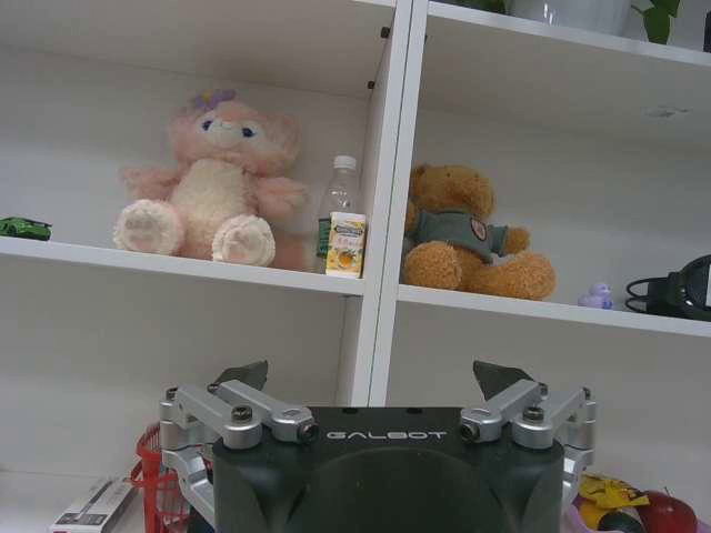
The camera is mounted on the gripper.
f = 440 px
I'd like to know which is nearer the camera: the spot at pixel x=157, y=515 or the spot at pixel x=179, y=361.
The spot at pixel x=157, y=515
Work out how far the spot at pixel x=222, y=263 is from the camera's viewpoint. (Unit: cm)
Approx. 47.7 cm
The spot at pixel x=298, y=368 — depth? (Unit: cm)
Approx. 71.0 cm
